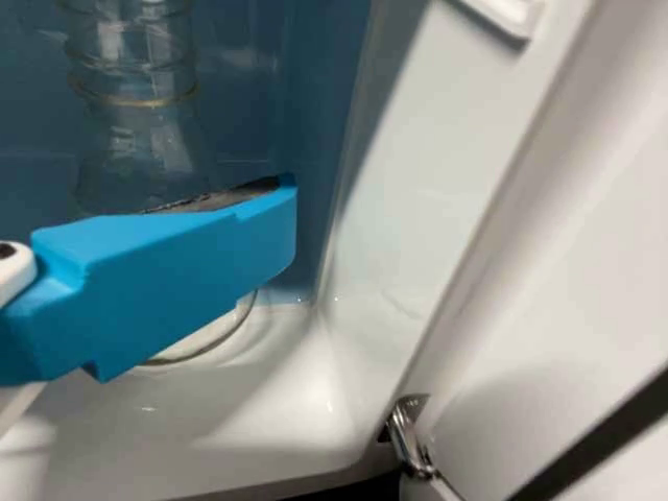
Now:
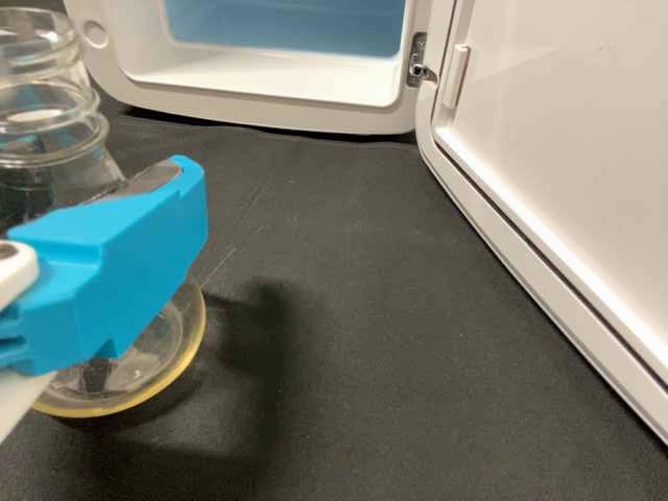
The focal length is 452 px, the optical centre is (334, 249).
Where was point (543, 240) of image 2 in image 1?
out of view
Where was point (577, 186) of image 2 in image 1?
out of view
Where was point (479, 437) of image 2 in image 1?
out of view
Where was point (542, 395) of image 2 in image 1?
out of view
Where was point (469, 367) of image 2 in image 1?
out of view
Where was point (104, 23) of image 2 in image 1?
out of view
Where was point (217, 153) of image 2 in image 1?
out of view
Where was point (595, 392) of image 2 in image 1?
out of view
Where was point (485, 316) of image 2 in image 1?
out of view
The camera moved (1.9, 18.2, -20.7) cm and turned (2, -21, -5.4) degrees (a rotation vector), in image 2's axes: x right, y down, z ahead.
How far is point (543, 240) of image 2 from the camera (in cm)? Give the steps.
In image 1: out of view, so can't triangulate
Depth by eye ≈ 22.5 cm
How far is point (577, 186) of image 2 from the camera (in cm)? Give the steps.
In image 1: out of view, so can't triangulate
Depth by eye ≈ 20.6 cm
